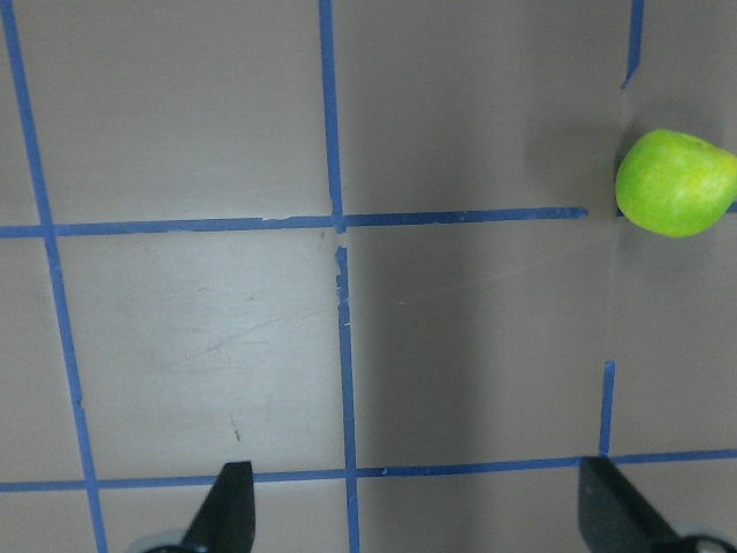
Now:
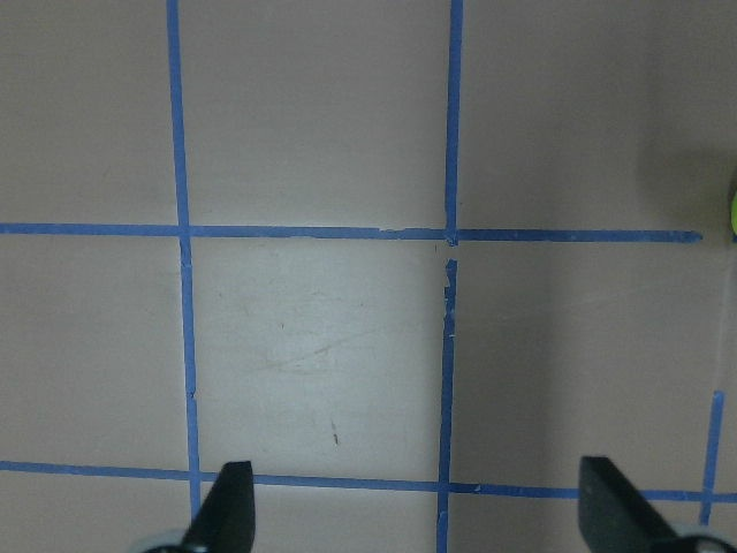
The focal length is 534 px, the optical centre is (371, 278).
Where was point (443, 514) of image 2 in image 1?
[352, 499]
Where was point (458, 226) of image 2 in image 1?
[345, 212]
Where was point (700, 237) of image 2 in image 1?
[586, 213]
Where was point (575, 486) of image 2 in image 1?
[481, 462]
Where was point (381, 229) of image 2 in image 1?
[264, 219]
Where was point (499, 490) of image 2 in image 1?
[405, 471]
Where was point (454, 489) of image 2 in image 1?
[361, 474]
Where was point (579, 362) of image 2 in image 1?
[476, 342]
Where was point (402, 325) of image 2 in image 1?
[295, 317]
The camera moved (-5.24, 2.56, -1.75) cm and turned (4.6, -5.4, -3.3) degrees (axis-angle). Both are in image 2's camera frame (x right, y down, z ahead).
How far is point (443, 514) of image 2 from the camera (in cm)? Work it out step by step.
Match in image 1: (352, 499)
Lens distortion: small
Corrected for the turn = (352, 499) rotated by (-4.6, 5.4, 3.3) degrees = (388, 551)
Parallax in x = 388 - 443 = -55 px
Pixels from centre = 388 - 371 = 17 px
Depth = (focal length * move right - pixels from centre * move ahead) / parallax = (534 * (-5.24) - 17 * (-1.75)) / (-55) = (-2798.16 - (-29.75)) / (-55) = -2768.41 / (-55) = 50.3 cm
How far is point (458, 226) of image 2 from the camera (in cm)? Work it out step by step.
Match in image 1: (345, 212)
Lens distortion: small
Corrected for the turn = (345, 212) rotated by (-4.6, 5.4, 3.3) degrees = (398, 255)
Parallax in x = 398 - 458 = -60 px
Pixels from centre = 398 - 371 = 27 px
Depth = (focal length * move right - pixels from centre * move ahead) / parallax = (534 * (-5.24) - 27 * (-1.75)) / (-60) = (-2798.16 - (-47.25)) / (-60) = -2750.91 / (-60) = 45.8 cm
